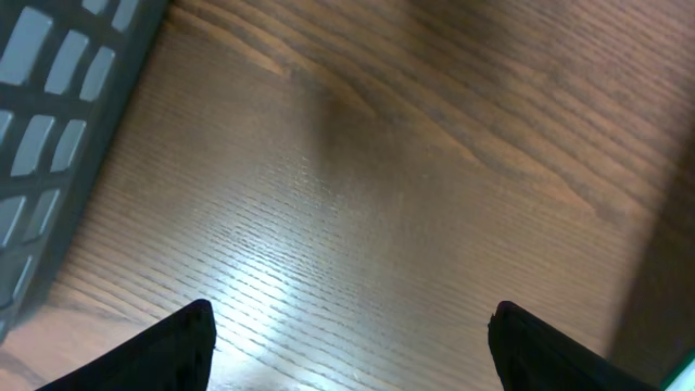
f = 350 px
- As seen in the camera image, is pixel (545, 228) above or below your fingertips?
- Above.
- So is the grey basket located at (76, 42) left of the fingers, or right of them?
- Left.
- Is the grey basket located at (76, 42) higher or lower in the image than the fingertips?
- Higher.
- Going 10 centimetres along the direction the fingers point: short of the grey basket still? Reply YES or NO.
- NO.
